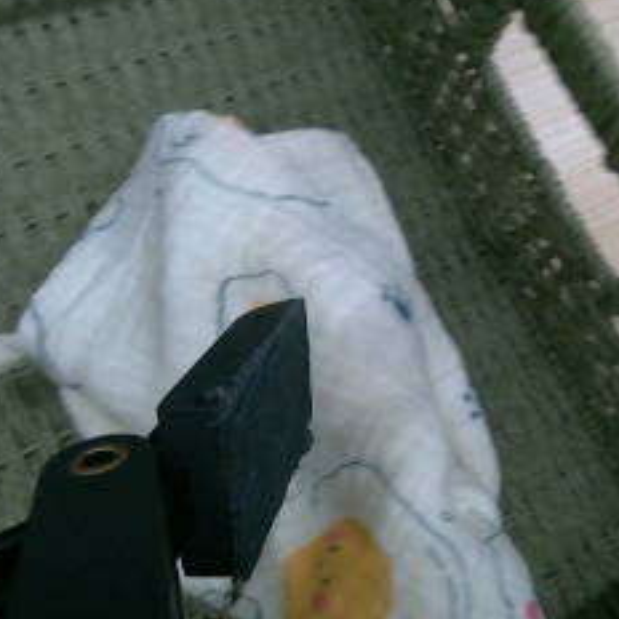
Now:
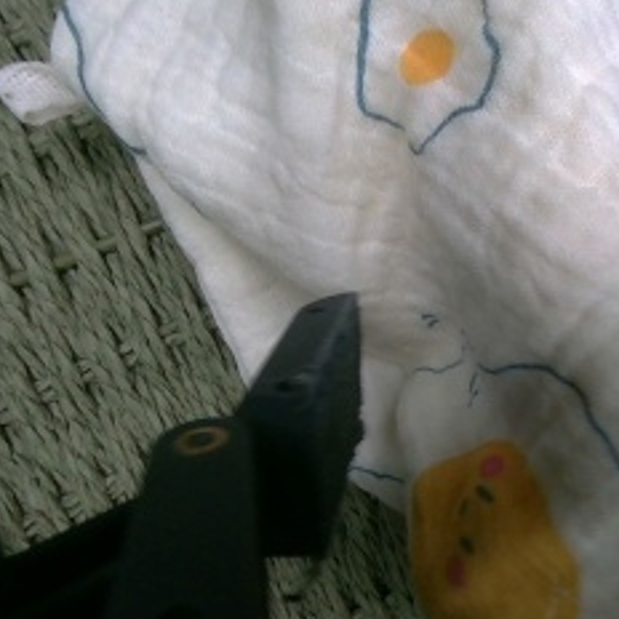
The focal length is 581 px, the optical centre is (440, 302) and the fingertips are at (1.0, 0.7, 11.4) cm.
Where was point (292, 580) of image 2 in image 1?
out of view
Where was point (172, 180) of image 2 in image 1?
[97, 400]
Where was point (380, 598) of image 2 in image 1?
out of view
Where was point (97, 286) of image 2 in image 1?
[20, 480]
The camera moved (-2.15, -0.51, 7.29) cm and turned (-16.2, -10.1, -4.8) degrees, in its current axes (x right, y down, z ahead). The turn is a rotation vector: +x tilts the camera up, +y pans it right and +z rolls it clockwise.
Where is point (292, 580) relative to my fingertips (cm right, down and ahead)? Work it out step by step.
Same point in image 1: out of view, so can't triangulate
Estimated depth ≈ 13.7 cm
Right of the camera = (x - centre x) × depth / focal length = (292 - 440) × 13.7 / 581 = -3.5 cm
Down from the camera = (y - centre y) × depth / focal length = (580 - 302) × 13.7 / 581 = 6.6 cm
From the fingertips = (right, down, depth) - fingertips = (-3.5, 6.6, 13.7) - (1.0, 0.7, 11.4) = (-4.5, 5.9, 2.3) cm
If I closed now, would that point be between the fingertips? no
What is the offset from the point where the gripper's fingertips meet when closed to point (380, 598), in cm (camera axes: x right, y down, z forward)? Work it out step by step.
Same point in image 1: out of view, so can't triangulate
Estimated depth ≈ 13.9 cm
Right of the camera = (x - centre x) × depth / focal length = (380 - 440) × 13.9 / 581 = -1.4 cm
Down from the camera = (y - centre y) × depth / focal length = (598 - 302) × 13.9 / 581 = 7.1 cm
From the fingertips = (right, down, depth) - fingertips = (-1.4, 7.1, 13.9) - (1.0, 0.7, 11.4) = (-2.4, 6.4, 2.5) cm
If I closed now, would that point be between the fingertips? no
